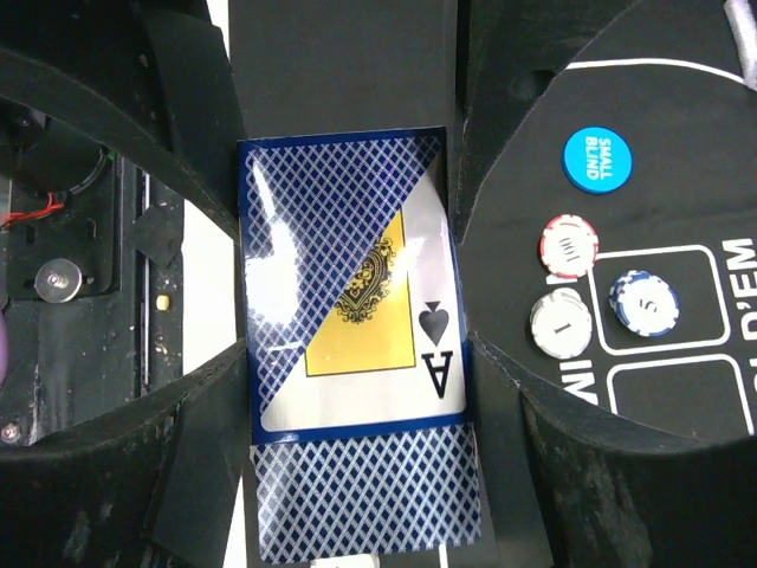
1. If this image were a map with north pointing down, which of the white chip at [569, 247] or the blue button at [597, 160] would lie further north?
The white chip.
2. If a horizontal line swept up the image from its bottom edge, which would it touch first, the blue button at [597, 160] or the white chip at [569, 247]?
The white chip.
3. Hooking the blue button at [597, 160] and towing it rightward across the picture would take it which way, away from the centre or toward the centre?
Away from the centre.
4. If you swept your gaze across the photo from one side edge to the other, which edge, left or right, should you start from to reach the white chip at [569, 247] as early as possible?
Right.
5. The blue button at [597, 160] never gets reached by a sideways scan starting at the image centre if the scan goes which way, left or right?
Left.
